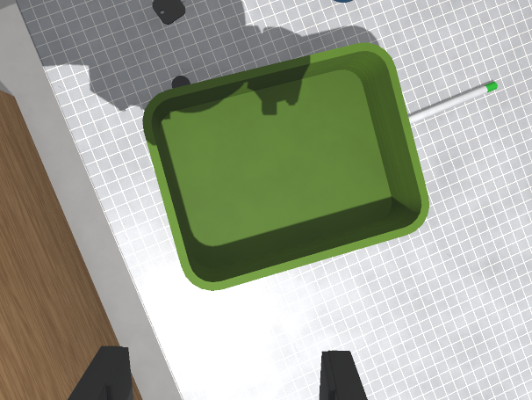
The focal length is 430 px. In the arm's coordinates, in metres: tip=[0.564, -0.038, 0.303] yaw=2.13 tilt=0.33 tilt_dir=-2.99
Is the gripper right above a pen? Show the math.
Pen: pixel (452, 102)
Going straight down, the gripper lands at: (212, 249)
Error right in the image ≈ 0.252 m
Error up in the image ≈ 0.156 m
Image right, in the arm's axes = (cos(yaw), sin(yaw)) = (cos(2.13), sin(2.13)) = (-0.531, 0.848)
Image up, in the arm's axes = (-sin(yaw), cos(yaw)) = (-0.848, -0.531)
Move = error right * image right + error up * image up = 0.252 * (-0.531, 0.848) + 0.156 * (-0.848, -0.531) = (-0.266, 0.131) m
Target = tip + move = (0.564, -0.038) + (-0.266, 0.131) = (0.298, 0.093) m
Length of the move = sqrt((-0.266)^2 + 0.131^2) = 0.297 m
Lined up (within 0.02 m)? 0.297 >= 0.02, so no
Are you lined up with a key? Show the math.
Key: pixel (172, 5)
Going straight down, the gripper lands at: (212, 249)
Error right in the image ≈ -0.042 m
Error up in the image ≈ 0.244 m
Image right, in the arm's axes = (cos(yaw), sin(yaw)) = (cos(2.13), sin(2.13)) = (-0.531, 0.848)
Image up, in the arm's axes = (-sin(yaw), cos(yaw)) = (-0.848, -0.531)
Move = error right * image right + error up * image up = -0.042 * (-0.531, 0.848) + 0.244 * (-0.848, -0.531) = (-0.185, -0.165) m
Target = tip + move = (0.564, -0.038) + (-0.185, -0.165) = (0.379, -0.203) m
Length of the move = sqrt((-0.185)^2 + (-0.165)^2) = 0.248 m
Lined up (within 0.02 m)? 0.248 >= 0.02, so no
